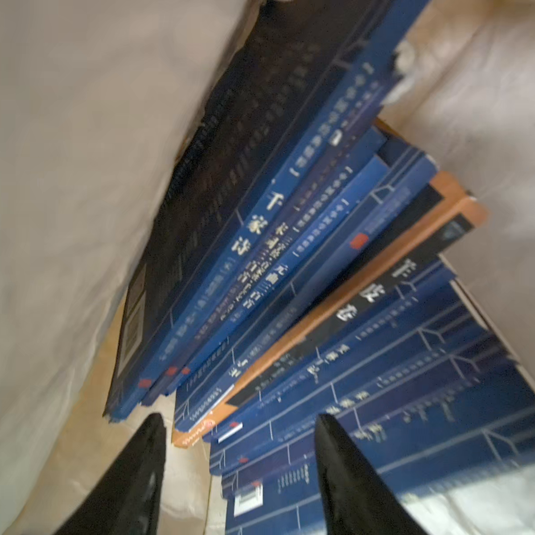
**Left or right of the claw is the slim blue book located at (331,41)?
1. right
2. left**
1. right

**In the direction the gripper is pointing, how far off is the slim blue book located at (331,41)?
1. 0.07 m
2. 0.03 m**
1. 0.07 m

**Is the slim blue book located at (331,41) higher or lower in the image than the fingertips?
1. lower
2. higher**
2. higher

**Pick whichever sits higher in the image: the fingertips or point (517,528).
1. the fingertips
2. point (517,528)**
1. the fingertips

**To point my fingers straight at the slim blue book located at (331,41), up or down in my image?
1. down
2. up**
2. up

